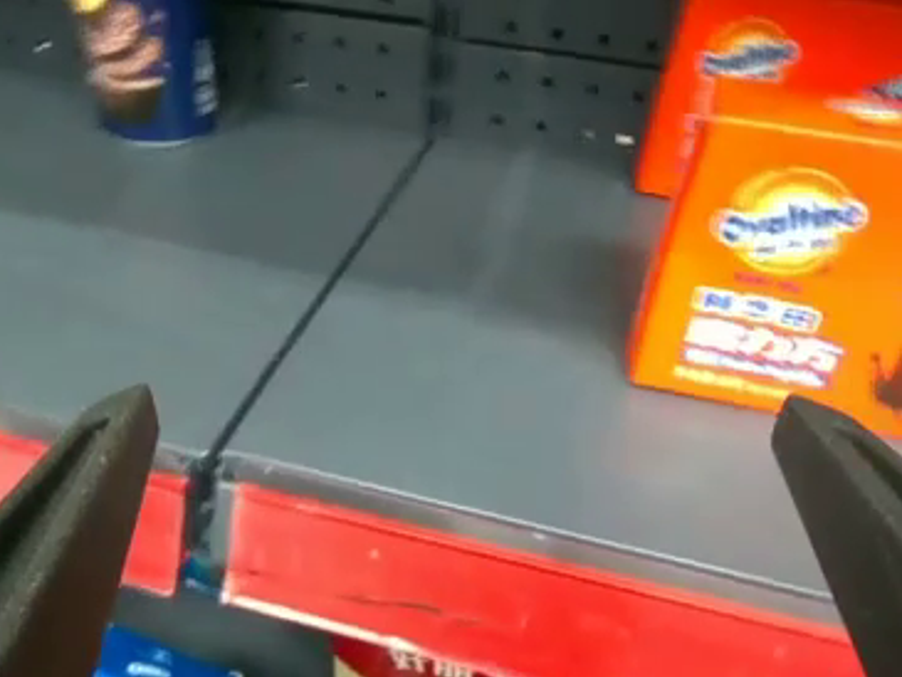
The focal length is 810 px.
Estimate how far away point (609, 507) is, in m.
0.26
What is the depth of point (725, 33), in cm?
37.7
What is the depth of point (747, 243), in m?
0.26
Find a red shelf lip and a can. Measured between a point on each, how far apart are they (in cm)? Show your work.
Red shelf lip: at (745, 673), depth: about 23.5 cm
Can: at (166, 58), depth: about 41.4 cm
Difference in the image plane: about 34.7 cm
Depth difference = 41.4 - 23.5 = 17.9 cm
Distance = sqrt(difference in the image plane^2 + depth difference^2) = sqrt(34.7^2 + 17.9^2) = 39.0 cm
